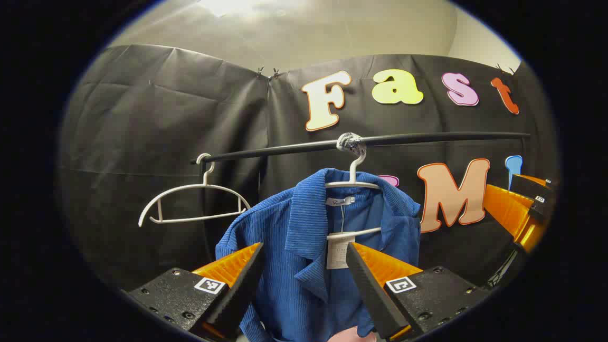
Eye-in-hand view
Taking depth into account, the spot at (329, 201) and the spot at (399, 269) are 17 centimetres apart.
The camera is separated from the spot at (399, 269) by 8 centimetres.
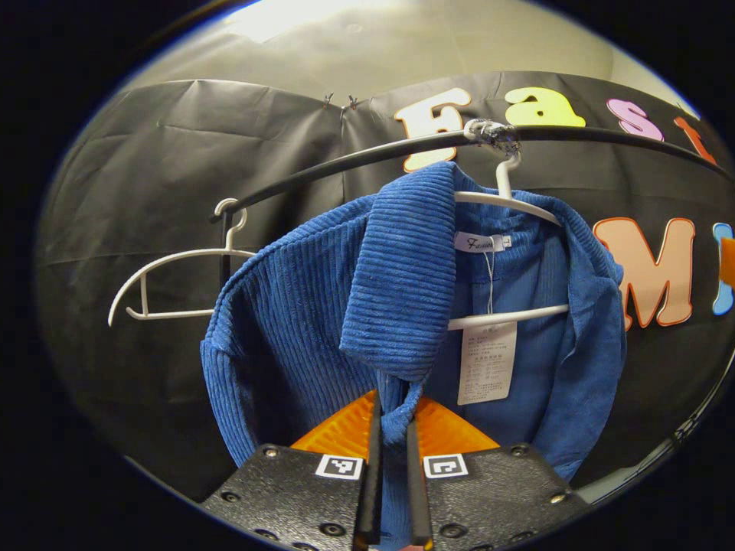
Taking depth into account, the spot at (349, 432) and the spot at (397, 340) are 5 centimetres apart.
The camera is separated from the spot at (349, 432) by 8 centimetres.
